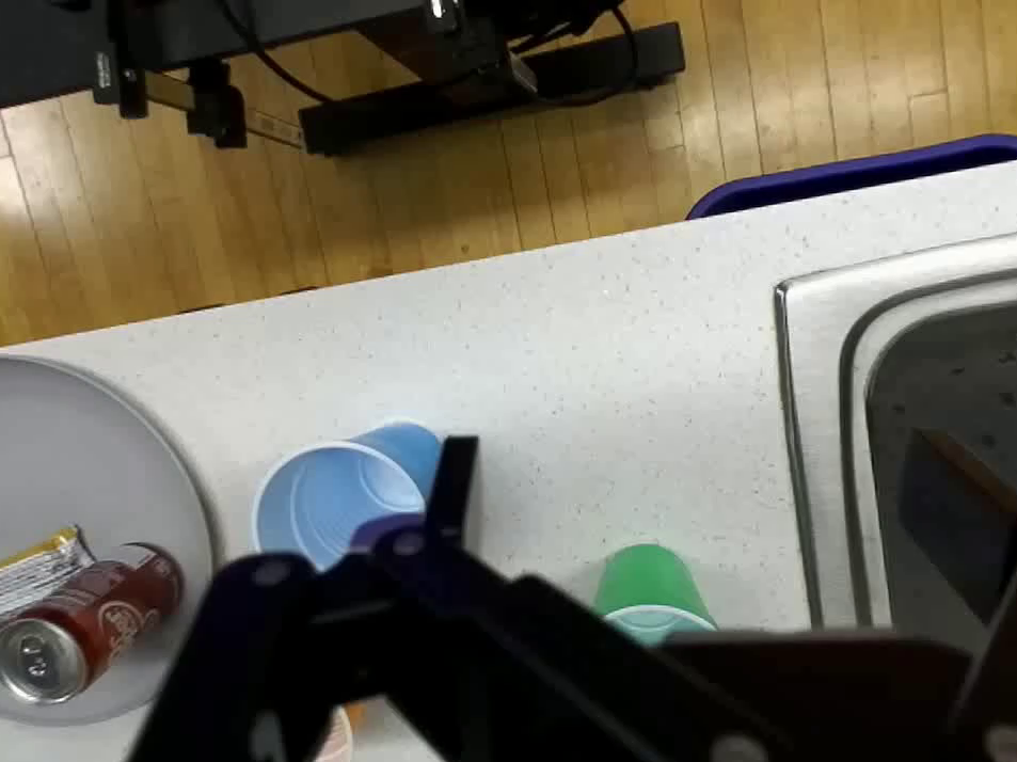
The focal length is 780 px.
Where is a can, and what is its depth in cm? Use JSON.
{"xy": [75, 631], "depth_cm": 43.2}
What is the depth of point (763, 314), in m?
0.462
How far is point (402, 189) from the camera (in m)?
1.326
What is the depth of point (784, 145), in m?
1.251
